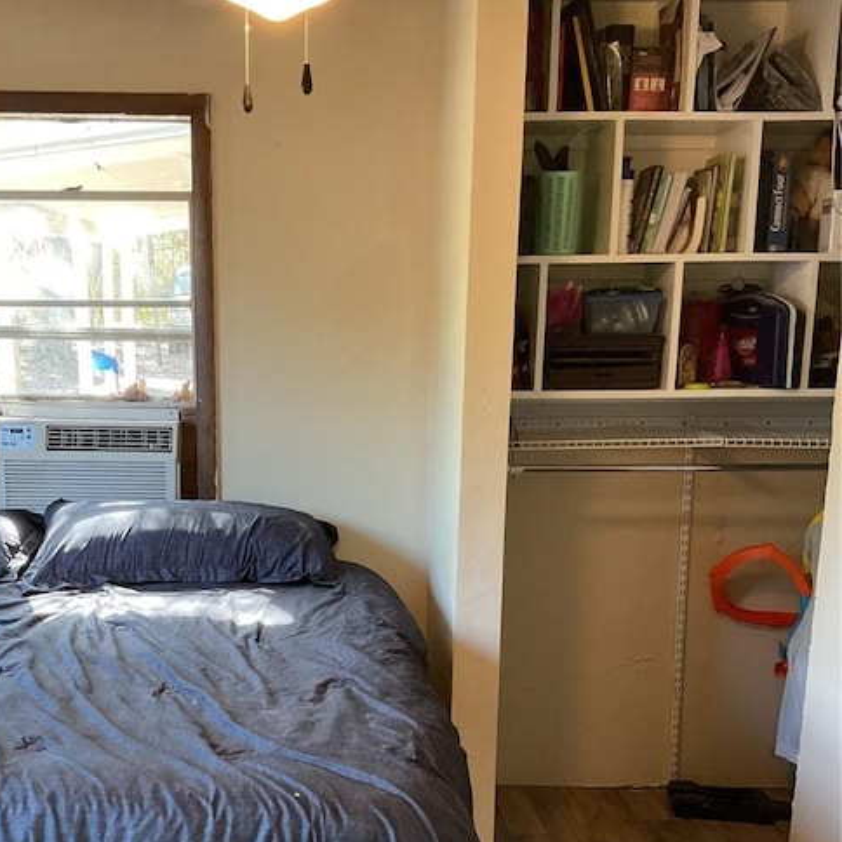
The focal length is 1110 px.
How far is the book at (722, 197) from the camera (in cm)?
299.2
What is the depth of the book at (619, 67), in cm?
290.8
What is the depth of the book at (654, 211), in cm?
296.9
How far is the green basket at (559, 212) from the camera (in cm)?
296.7
